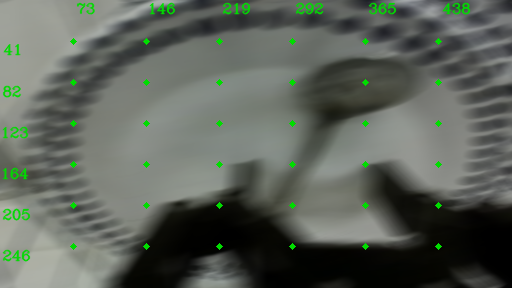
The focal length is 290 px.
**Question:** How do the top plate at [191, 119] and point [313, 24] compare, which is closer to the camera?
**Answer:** point [313, 24]

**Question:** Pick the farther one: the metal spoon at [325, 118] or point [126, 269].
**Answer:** metal spoon at [325, 118]

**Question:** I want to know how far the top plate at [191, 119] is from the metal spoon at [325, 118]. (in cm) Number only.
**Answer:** 6.4

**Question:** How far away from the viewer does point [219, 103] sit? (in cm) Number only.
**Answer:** 13.5

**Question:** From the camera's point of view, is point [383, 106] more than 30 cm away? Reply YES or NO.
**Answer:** NO

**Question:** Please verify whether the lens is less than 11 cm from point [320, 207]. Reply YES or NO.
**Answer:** NO

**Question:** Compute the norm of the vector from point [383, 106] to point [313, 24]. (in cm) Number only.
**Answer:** 5.1

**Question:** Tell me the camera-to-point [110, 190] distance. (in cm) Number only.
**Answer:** 17.5

